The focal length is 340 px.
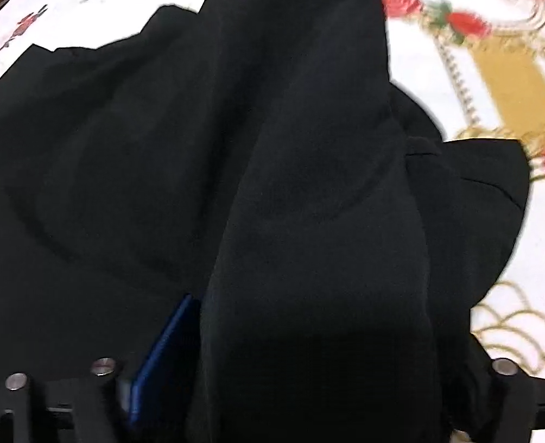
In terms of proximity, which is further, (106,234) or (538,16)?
(538,16)

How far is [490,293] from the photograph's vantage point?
0.16 meters

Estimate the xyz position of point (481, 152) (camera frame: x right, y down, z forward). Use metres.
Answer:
(0.115, -0.038, 0.157)

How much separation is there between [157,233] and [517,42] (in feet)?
1.21

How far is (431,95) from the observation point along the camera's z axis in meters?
0.23

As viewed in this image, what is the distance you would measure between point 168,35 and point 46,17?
61.5 cm

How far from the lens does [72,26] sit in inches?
16.88

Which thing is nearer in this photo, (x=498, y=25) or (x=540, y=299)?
(x=540, y=299)

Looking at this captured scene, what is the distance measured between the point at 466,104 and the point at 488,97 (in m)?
0.03

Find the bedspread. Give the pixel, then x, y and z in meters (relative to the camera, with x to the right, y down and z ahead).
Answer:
[511, 76], at (0.211, -0.130, 0.222)

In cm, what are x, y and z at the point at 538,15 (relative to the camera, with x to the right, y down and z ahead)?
(32.3, -25.6, 25.3)

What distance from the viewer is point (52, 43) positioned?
42.0cm

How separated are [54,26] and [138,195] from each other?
59.2 centimetres

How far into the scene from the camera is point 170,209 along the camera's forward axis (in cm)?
16.2

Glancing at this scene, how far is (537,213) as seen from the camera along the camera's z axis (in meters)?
0.17

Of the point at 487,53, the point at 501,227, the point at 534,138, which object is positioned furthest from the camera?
the point at 487,53

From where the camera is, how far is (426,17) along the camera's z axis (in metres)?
0.27

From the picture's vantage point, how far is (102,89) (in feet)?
0.71
